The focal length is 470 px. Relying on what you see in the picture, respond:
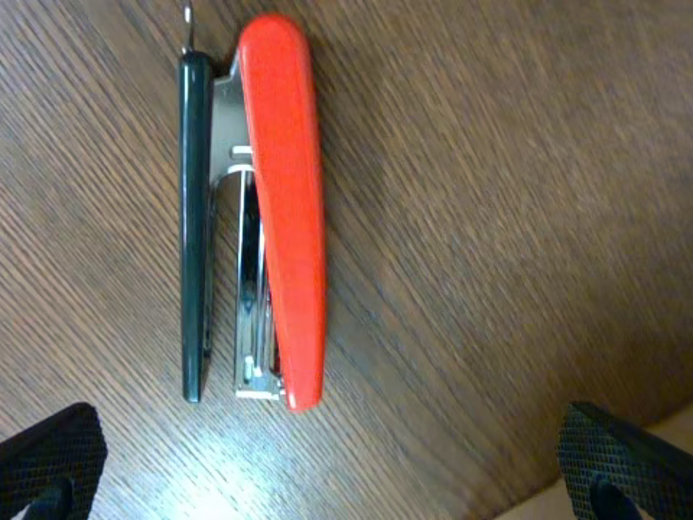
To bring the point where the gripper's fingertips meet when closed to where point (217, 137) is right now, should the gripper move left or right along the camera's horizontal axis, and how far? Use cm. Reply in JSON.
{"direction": "left", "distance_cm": 2.8}

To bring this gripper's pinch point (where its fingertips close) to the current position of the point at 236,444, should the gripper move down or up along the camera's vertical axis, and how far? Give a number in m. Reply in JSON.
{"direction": "down", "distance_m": 0.029}

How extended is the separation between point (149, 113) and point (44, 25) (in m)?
0.032

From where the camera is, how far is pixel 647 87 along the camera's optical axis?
14.1cm

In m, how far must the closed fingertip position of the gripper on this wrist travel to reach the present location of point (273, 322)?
0.041

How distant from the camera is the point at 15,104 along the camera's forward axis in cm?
12.0

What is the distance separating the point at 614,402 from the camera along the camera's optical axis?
0.568 feet

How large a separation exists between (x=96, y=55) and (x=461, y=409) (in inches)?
6.16

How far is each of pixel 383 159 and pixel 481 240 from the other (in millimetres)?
41

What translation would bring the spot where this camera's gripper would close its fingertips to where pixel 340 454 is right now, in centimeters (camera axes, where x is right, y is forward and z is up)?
(0.1, 7.0, -3.5)

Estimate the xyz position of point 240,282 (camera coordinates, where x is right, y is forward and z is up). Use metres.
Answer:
(-0.029, 0.129, -0.006)

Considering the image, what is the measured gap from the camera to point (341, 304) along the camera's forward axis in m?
0.148

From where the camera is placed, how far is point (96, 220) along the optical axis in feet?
0.431

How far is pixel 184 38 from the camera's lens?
0.121m

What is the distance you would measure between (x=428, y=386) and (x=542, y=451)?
0.182 ft

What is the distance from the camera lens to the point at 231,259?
0.457 ft

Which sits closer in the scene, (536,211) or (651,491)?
(651,491)

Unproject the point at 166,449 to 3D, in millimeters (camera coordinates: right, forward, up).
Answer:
(-61, 156, -64)

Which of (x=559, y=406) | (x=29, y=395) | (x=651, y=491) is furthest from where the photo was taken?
(x=559, y=406)

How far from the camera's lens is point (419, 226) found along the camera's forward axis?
0.144m

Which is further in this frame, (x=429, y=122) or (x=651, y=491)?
(x=429, y=122)

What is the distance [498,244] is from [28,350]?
0.149 meters

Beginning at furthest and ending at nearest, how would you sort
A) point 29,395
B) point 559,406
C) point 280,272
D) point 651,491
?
1. point 559,406
2. point 29,395
3. point 280,272
4. point 651,491

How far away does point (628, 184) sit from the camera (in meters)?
0.149

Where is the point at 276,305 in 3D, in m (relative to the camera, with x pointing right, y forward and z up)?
(-0.019, 0.124, -0.012)

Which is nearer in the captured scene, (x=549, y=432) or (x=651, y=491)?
(x=651, y=491)

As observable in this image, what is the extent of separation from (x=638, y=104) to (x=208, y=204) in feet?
0.425
